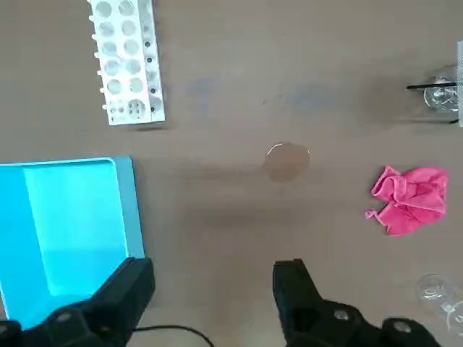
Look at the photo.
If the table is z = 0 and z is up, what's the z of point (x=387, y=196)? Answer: approx. 1.8 cm
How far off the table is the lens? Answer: approx. 55.7 cm
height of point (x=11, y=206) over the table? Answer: approx. 4.4 cm
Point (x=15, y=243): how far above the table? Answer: approx. 5.4 cm
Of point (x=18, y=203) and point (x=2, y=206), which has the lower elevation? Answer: point (x=18, y=203)
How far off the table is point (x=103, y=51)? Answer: approx. 8.8 cm
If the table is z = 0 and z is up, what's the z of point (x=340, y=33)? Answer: approx. 0.0 cm
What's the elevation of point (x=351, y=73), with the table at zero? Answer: approx. 0.0 cm
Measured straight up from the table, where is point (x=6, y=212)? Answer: approx. 5.7 cm
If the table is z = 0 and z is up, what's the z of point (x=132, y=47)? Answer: approx. 8.3 cm
